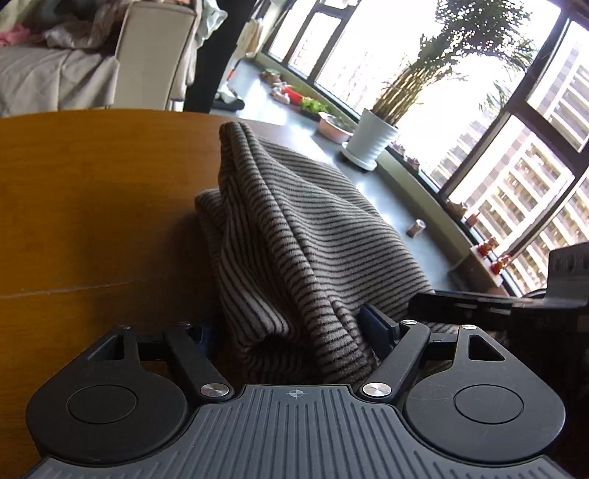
Input: Which sits further from the lens, the spot at pixel (221, 37) or the grey striped garment at (295, 239)?
Output: Given the grey striped garment at (295, 239) and the spot at pixel (221, 37), the farther one from the lens is the spot at pixel (221, 37).
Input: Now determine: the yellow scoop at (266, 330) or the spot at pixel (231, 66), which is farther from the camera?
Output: The camera can't see the yellow scoop from here.
Input: I want to know how far the spot at pixel (200, 88) is from the wooden table at (92, 202). Report lengths in metres. Roughly is fine.
Output: distance from the spot at pixel (200, 88) to the wooden table at (92, 202) is roughly 1.5 meters
Input: Do you think the spot at pixel (73, 331) or the potted plant at (372, 140) is closer to the camera?
Output: The nearer to the camera, of the spot at pixel (73, 331) and the potted plant at (372, 140), is the spot at pixel (73, 331).
Input: How far does the camera sit from the spot at pixel (447, 237) (metres)? Roughly is fine.
Output: The camera is separated from the spot at pixel (447, 237) by 1.8 meters.
